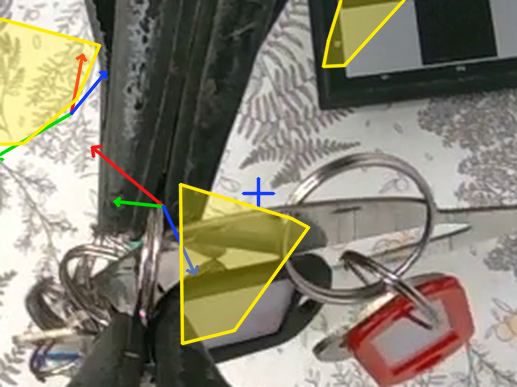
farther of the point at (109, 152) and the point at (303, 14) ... point at (303, 14)
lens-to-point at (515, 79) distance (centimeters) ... 42.4
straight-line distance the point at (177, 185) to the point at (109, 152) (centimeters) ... 1.1
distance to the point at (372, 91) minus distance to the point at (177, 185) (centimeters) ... 30.5
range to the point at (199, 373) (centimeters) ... 11.0
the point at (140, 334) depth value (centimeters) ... 12.9
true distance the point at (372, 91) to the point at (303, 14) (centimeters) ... 6.5
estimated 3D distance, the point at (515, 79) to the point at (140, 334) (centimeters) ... 33.4
